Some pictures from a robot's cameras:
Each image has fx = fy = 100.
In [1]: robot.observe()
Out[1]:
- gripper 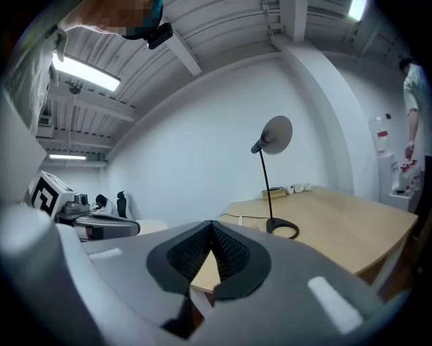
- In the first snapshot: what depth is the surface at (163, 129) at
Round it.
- 1.6 m.
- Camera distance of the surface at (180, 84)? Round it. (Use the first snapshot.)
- 1.3 m.
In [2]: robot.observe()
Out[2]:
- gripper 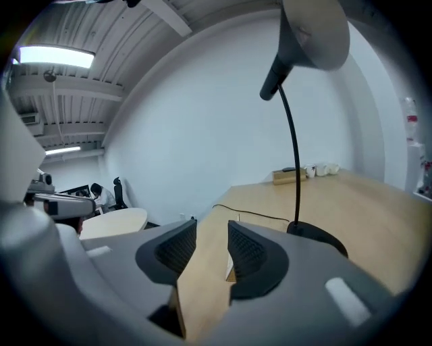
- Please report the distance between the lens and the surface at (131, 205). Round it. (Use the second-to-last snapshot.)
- 2.1 m.
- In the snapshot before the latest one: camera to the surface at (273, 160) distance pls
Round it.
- 1.0 m.
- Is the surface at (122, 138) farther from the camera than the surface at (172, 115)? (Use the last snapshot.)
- Yes.
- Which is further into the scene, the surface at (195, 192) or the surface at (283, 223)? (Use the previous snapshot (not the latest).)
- The surface at (195, 192).
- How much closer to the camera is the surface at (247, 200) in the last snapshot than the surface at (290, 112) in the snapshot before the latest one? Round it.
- 0.3 m.
